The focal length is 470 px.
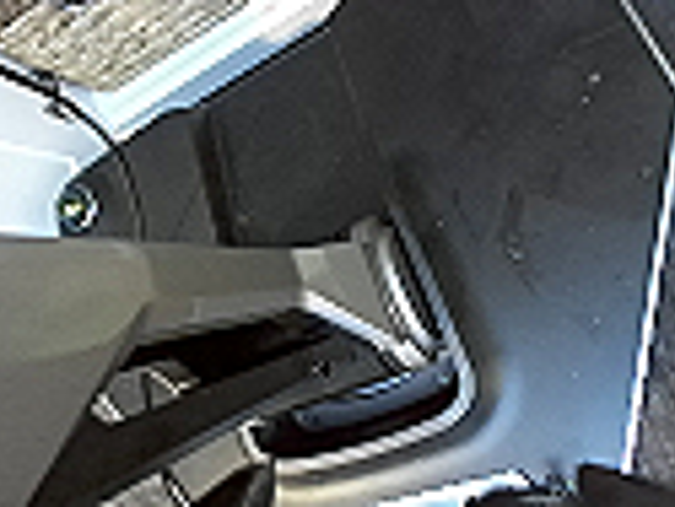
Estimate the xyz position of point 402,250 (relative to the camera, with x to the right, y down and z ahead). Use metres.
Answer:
(0.051, -0.002, 0.371)

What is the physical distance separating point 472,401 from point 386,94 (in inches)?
11.22

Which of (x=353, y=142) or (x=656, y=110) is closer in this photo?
(x=656, y=110)

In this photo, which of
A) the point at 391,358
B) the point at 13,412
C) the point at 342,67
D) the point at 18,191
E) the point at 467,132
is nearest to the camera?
the point at 13,412

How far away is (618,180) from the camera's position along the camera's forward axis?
353 millimetres

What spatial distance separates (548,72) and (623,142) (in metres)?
0.08

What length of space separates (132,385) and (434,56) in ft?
1.50

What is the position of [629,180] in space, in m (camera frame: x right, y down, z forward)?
(0.220, -0.055, 0.350)

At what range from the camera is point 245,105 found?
0.56 m

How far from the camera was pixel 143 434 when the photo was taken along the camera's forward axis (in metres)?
0.15

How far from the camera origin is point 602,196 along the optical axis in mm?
355

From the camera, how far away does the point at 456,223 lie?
39.8cm

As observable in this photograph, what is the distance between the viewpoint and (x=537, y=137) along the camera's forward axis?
1.250 ft

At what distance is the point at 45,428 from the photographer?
11.1 cm

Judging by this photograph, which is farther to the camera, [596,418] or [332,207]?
[332,207]

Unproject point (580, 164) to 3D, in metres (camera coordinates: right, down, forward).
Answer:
(0.191, -0.070, 0.365)

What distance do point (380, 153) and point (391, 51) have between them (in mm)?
102

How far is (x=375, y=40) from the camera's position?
1.502ft

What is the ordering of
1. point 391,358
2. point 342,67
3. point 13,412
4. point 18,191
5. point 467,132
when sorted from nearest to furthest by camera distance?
point 13,412, point 391,358, point 467,132, point 342,67, point 18,191

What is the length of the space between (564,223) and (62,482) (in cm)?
35.6

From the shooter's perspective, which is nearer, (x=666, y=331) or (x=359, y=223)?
(x=359, y=223)

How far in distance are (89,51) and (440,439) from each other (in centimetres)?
73.4

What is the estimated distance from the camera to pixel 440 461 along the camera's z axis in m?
0.38
